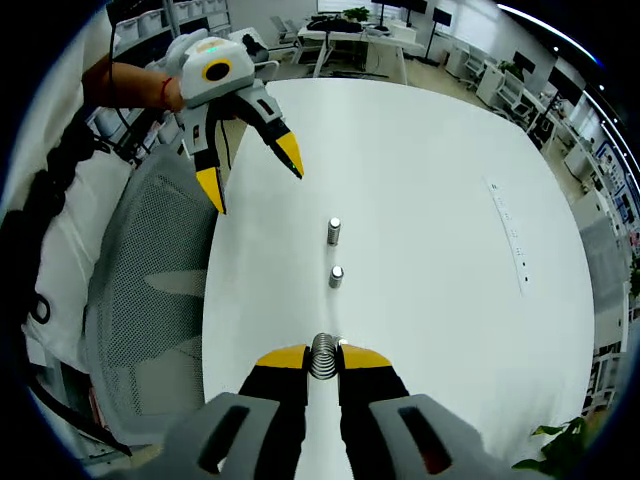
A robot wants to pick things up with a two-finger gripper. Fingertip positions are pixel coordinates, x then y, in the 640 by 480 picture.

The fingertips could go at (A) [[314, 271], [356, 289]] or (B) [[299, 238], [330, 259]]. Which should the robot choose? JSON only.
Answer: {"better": "A", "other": "misses"}

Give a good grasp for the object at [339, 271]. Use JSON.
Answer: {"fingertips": [[322, 277], [349, 282]]}

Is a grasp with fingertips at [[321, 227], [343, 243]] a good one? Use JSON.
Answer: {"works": true}

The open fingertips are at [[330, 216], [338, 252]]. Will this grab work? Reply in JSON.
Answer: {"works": true}

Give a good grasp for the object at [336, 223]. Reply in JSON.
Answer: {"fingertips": [[320, 234], [346, 233]]}

